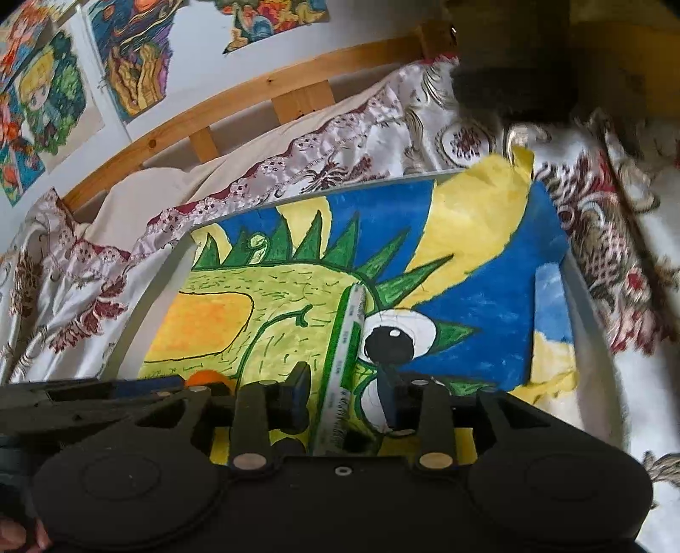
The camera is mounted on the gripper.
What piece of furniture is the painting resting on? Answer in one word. Bed
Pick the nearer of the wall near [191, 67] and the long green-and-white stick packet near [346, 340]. The long green-and-white stick packet, by the look of it.
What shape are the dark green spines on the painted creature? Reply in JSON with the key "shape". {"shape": "triangular"}
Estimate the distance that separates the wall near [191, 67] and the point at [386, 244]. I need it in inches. approx 24.5 in
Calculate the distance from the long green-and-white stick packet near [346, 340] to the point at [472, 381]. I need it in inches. Best guess: 3.1 in.
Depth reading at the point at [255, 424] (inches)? Estimated at 2.8 in.
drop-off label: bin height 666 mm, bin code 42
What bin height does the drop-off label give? The label gives a bin height of 666 mm.
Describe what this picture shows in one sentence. A black gripper is in front of a slim green-and-white item lying on a colourful painting of a green creature, with patterned fabric around it and more artwork on the wall behind.
